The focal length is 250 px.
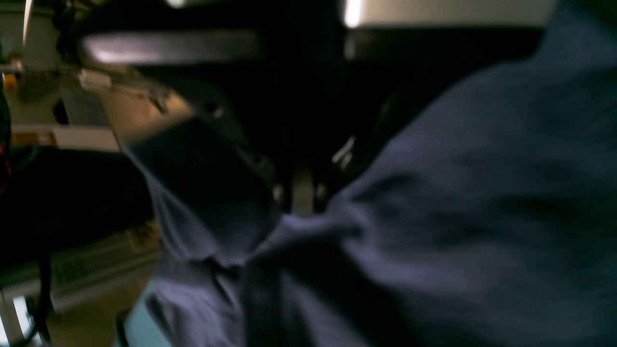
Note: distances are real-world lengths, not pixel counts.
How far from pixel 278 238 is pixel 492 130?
125 mm

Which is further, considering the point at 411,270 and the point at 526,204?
the point at 411,270

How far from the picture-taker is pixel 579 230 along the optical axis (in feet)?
0.244

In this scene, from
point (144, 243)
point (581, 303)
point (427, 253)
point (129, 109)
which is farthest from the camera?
point (129, 109)

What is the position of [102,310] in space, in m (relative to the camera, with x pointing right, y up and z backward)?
(-1.436, -0.966, -1.829)

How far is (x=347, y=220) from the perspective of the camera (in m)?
0.132

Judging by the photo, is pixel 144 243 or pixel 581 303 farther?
pixel 144 243

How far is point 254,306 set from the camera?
0.495 feet

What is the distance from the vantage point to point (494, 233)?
3.44 inches

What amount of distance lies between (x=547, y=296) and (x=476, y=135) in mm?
55

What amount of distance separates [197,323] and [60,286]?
62.9cm

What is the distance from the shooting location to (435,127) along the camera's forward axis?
0.106 meters

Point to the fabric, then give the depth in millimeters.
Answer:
(458,203), 96 millimeters

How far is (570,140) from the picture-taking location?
0.258ft

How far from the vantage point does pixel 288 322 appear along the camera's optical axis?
13.9cm

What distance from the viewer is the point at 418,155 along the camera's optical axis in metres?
0.110

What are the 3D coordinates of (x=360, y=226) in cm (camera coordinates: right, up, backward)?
(2.6, -2.8, -12.4)
